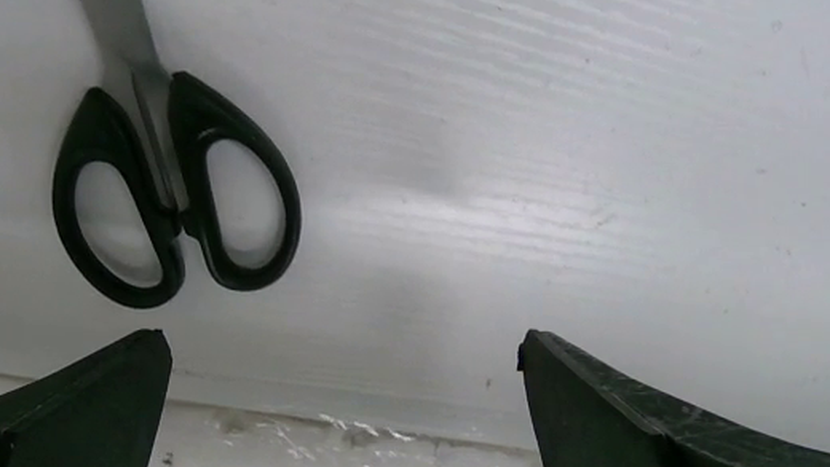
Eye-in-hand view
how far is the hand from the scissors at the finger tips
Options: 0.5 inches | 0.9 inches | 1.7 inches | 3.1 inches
3.1 inches
